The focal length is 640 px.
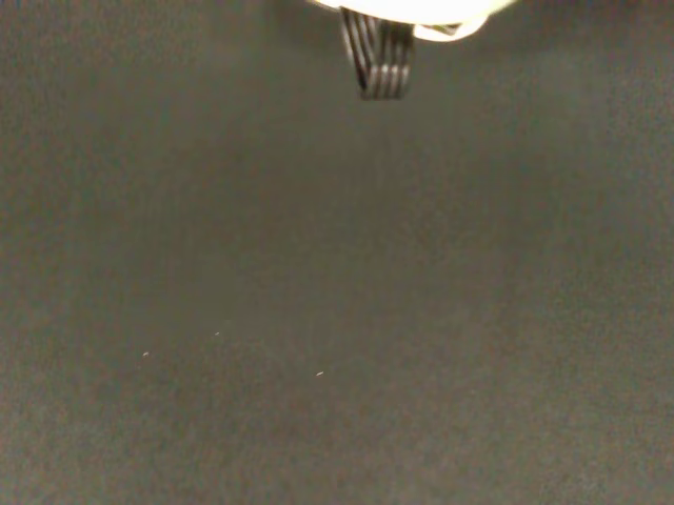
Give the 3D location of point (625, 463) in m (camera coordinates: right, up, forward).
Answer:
(0.106, -0.078, 0.241)

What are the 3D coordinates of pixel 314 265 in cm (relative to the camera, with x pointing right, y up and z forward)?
(-1.0, -0.5, 25.8)

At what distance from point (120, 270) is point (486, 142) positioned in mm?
156

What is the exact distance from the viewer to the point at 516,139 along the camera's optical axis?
0.835 feet

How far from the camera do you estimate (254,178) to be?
0.862ft

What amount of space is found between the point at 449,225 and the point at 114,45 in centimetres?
15.9

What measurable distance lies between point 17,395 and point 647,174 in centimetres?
26.4

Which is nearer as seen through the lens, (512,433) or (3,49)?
(512,433)

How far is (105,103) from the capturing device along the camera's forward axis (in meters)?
0.271

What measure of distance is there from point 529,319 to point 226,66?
6.25 inches

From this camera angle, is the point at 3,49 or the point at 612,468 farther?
the point at 3,49

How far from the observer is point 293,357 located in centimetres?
25.5

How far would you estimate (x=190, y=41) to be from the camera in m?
0.269

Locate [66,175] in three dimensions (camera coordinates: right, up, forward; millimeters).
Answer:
(-114, 33, 270)

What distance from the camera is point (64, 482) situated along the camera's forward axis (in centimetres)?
26.0

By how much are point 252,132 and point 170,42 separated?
52 millimetres

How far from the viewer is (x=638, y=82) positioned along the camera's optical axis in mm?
252

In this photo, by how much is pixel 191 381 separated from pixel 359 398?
0.222 feet

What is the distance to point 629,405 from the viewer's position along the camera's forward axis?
0.243m

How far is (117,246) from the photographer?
0.871 feet
